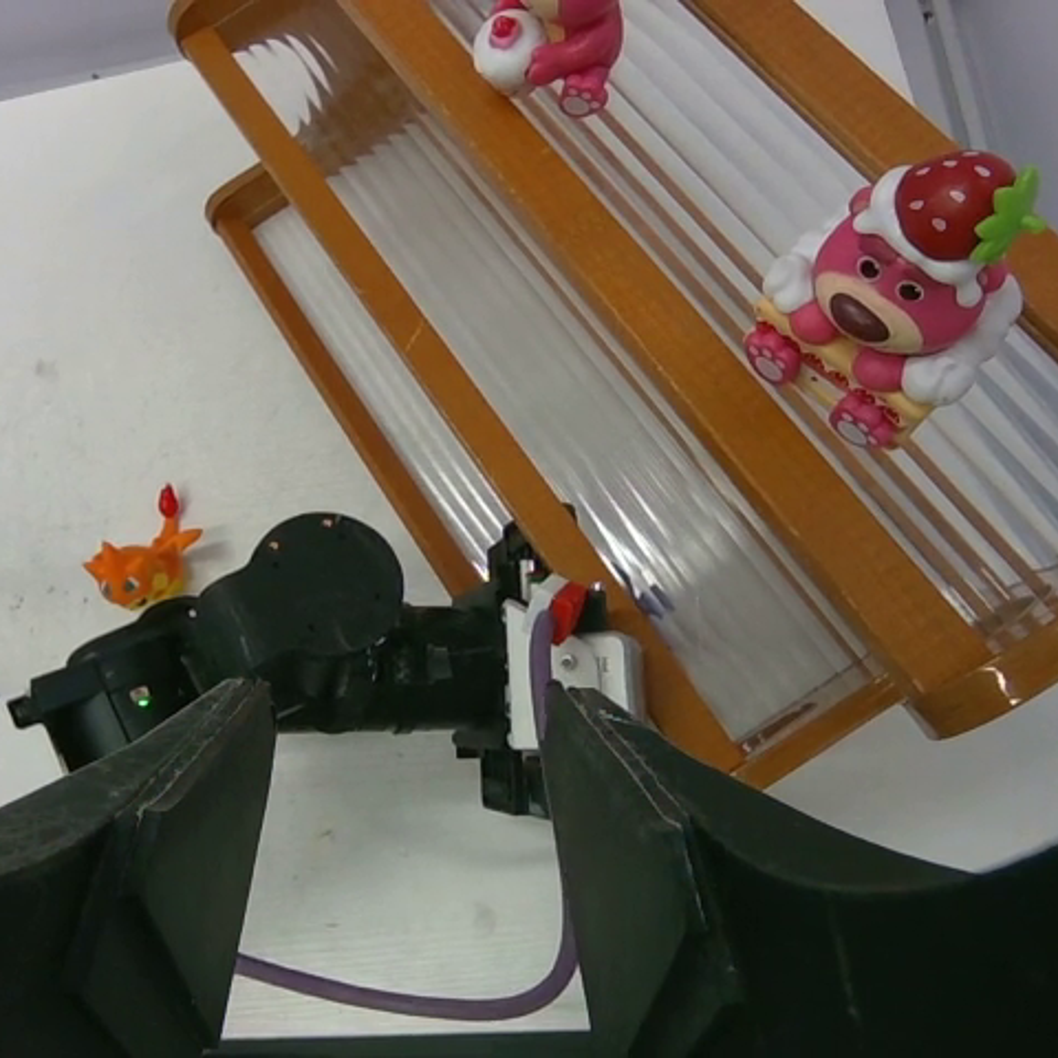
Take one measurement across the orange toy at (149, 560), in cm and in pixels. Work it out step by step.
Real span ≈ 6.3 cm
Endpoints: (109, 598), (182, 530)
Span in the image = sqrt((182 - 109)^2 + (598 - 530)^2) = 100 px
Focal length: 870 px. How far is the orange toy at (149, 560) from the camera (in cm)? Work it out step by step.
Distance from the camera = focal length * real span / span in the image = 870 * 6.3 / 100 = 54.8 cm
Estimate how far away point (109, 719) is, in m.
0.318
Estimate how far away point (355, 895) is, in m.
0.490
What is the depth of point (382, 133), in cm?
61.7
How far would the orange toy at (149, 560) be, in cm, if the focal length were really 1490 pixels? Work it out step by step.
Distance from the camera = focal length * real span / span in the image = 1490 * 6.3 / 100 = 93.9 cm
